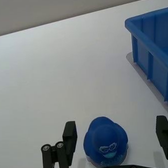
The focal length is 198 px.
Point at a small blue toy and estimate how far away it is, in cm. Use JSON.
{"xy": [105, 139], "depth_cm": 17.7}
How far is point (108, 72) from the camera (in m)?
0.319
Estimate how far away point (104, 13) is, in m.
0.491
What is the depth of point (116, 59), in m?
0.343
